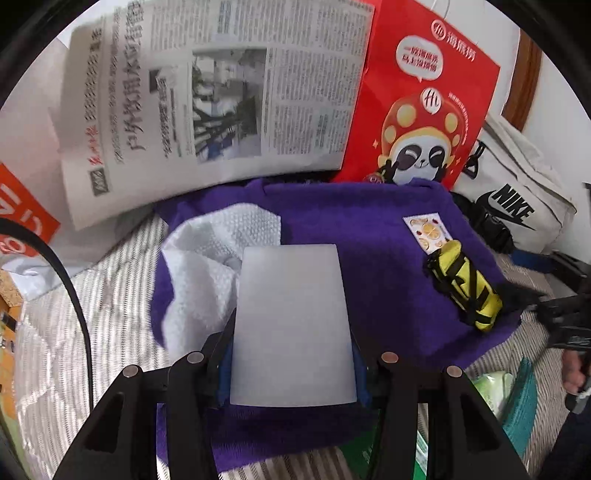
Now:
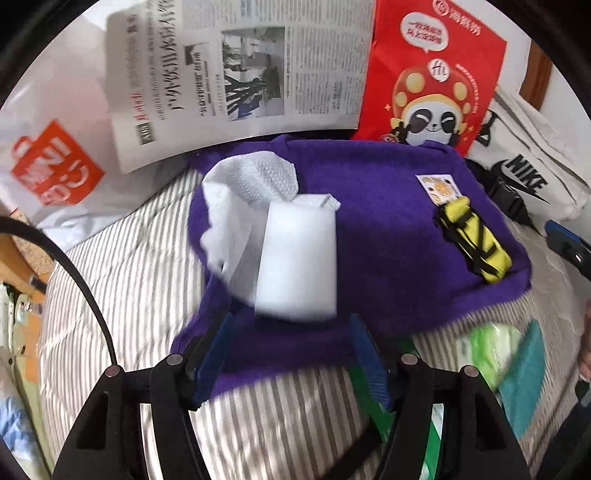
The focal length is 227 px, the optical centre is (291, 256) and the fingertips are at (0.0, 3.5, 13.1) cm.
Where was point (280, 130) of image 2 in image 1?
[256, 173]
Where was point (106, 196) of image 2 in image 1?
[63, 249]
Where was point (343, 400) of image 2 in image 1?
[336, 472]
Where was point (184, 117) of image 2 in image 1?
[145, 159]
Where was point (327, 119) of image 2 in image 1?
[308, 158]
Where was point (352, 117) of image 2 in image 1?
[336, 155]
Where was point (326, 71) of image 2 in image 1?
[311, 102]
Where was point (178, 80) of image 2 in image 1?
[141, 112]
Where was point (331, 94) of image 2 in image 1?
[315, 130]
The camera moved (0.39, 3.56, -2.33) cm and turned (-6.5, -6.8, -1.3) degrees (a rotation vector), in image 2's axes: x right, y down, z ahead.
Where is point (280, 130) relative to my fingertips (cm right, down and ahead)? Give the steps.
In image 1: (256, 173)
Lens distortion: too large to triangulate
Depth by eye ≈ 22.3 cm
Right of the camera ≈ -1.2 cm
Down from the camera ≈ -14.0 cm
From the fingertips = (right, down, depth) - fingertips = (-1.2, -14.0, 22.3) - (0.0, 3.5, 13.1) = (-1.2, -17.5, 9.2) cm
Would the fingertips close on that exact spot? no
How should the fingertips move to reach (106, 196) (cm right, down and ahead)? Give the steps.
In image 1: (63, 249)
Lens distortion: too large to triangulate
Depth by eye ≈ 17.3 cm
Right of the camera ≈ -19.6 cm
Down from the camera ≈ -6.4 cm
From the fingertips = (right, down, depth) - fingertips = (-19.6, -6.4, 17.3) - (0.0, 3.5, 13.1) = (-19.6, -9.9, 4.2) cm
Would the fingertips close on that exact spot? no
